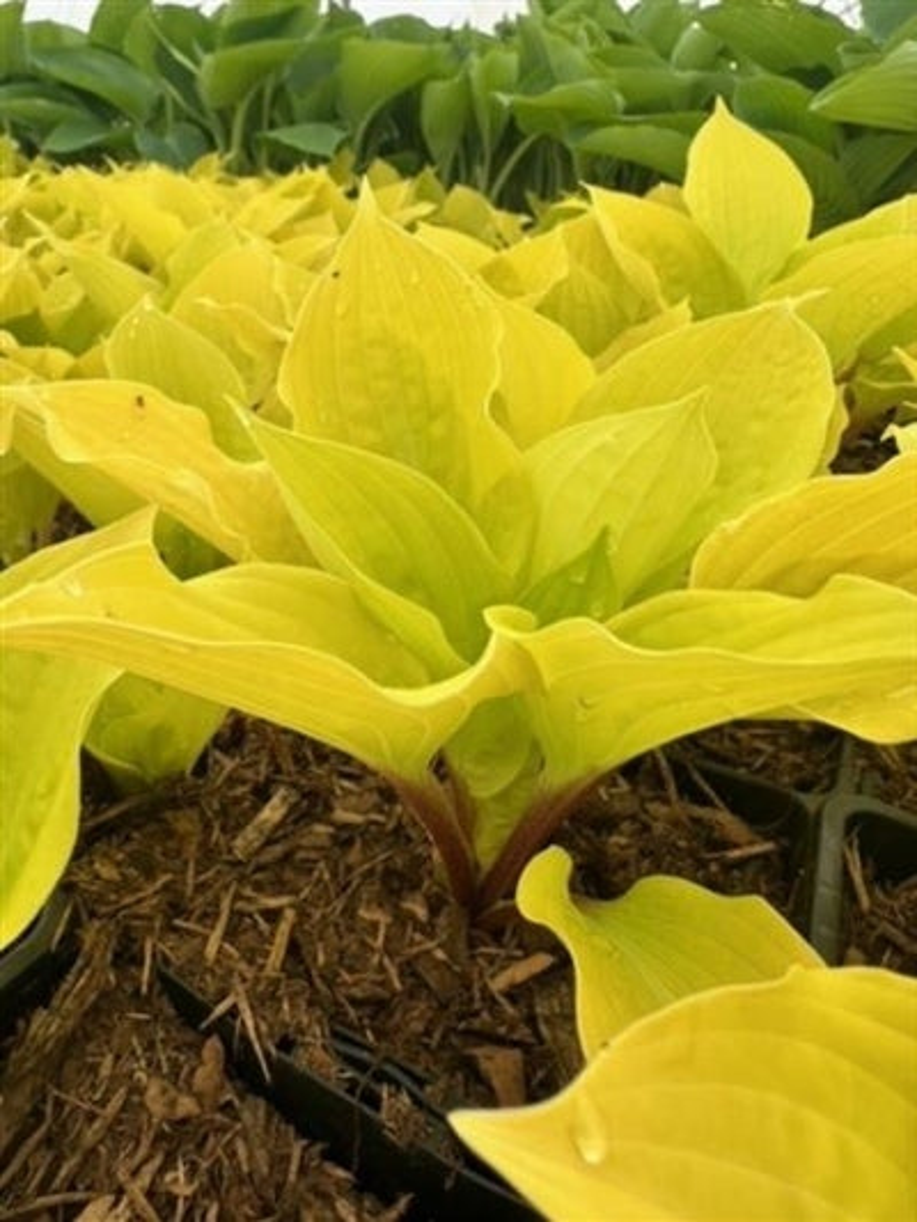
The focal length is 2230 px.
The dew drop at (590,1131) sits 34.9 centimetres from the camera.
From the lens, the yellow-green leaf blade at (654,943) is about 50.5 centimetres away.
The distance between the lens and the wood chip at (264,824) is 60.4 centimetres.
